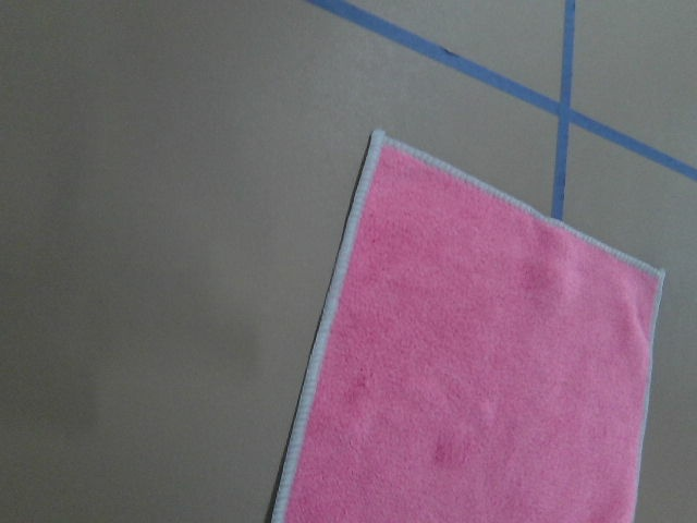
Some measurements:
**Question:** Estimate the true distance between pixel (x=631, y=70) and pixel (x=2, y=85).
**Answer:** 15.7 inches

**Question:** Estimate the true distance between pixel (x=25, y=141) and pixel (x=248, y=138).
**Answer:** 3.6 inches

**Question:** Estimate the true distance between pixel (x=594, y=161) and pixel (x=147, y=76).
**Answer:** 11.3 inches

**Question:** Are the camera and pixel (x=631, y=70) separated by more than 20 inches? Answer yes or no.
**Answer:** No

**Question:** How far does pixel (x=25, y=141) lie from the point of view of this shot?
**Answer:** 7.9 inches

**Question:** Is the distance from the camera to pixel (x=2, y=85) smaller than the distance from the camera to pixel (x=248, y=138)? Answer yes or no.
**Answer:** Yes

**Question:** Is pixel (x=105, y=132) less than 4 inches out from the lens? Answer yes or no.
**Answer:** No

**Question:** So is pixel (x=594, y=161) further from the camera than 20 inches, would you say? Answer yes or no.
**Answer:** No

